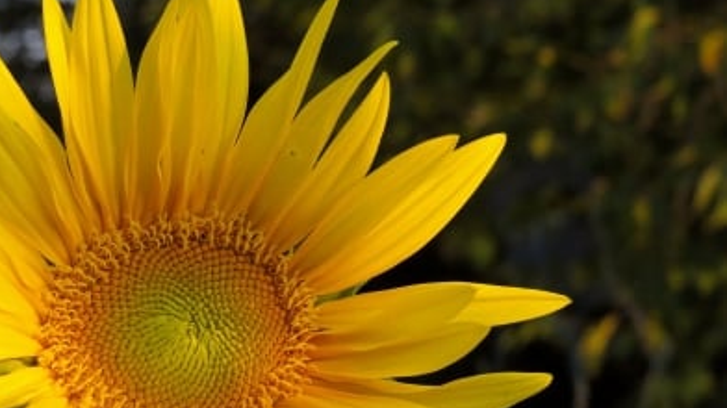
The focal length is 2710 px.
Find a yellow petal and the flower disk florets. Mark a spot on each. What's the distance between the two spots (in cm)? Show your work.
Yellow petal: pixel (99, 95), depth ≈ 72.8 cm
Flower disk florets: pixel (177, 329), depth ≈ 75.1 cm
Difference in the image plane ≈ 6.6 cm
Depth difference = 75.1 − 72.8 = 2.3 cm
Straight-line distance = √(difference in the image plane² + depth difference²) = √(6.6² + 2.3²) = 7.0 cm
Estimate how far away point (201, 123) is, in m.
0.74
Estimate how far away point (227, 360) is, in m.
0.75
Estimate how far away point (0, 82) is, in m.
0.71
